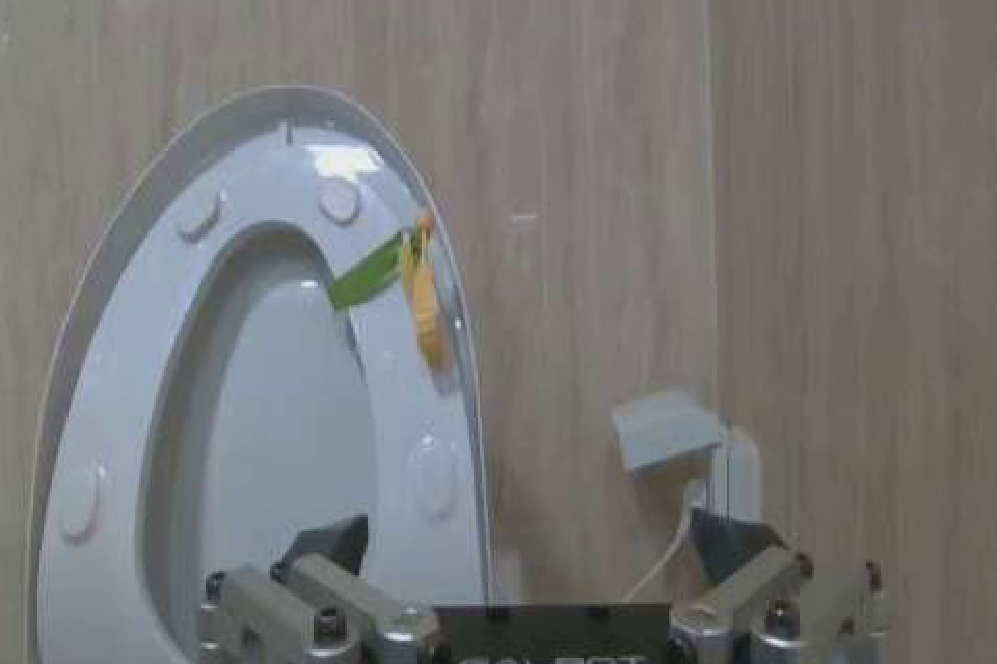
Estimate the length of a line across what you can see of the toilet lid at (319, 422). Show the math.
Real size ≈ 37.9 cm
Opposite edges: (40, 438), (476, 414)
Apparent size = √((476 − 40)² + (438 − 414)²) = 437 px
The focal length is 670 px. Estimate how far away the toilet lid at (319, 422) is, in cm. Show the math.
Distance from the camera = focal length × real size / apparent size = 670 × 37.9 / 437 = 58.1 cm
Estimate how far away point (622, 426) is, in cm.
82.8
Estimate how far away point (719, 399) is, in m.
0.880
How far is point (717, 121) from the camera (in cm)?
89.9
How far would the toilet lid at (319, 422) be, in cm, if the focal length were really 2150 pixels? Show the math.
Distance from the camera = focal length × real size / apparent size = 2150 × 37.9 / 437 = 186.5 cm
